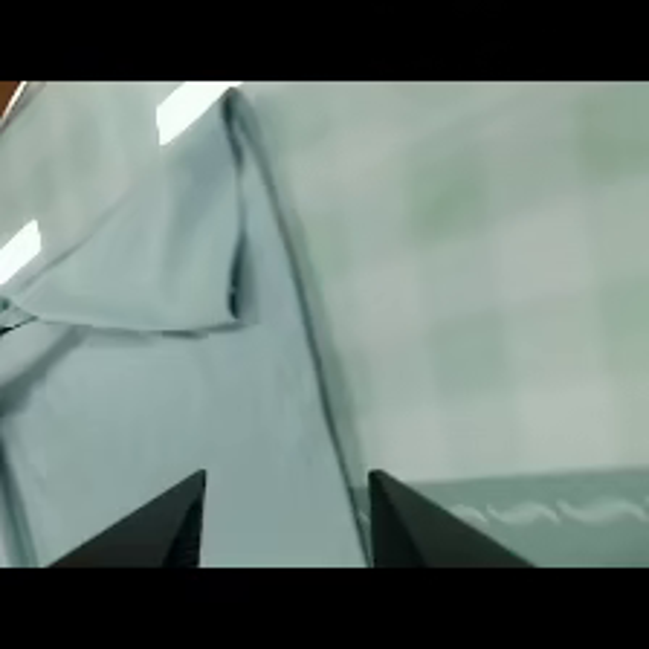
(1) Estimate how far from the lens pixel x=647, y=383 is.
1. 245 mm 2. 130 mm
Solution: 1
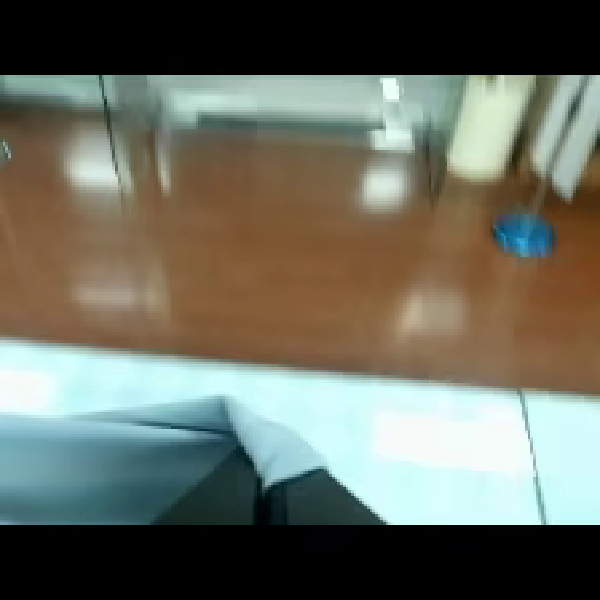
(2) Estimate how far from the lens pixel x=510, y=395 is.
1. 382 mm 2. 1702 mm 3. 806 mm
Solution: 3
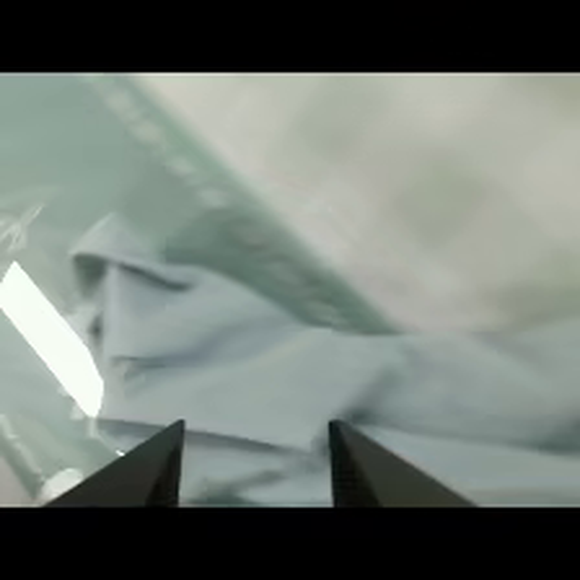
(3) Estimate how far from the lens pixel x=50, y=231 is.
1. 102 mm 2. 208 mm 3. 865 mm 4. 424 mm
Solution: 4
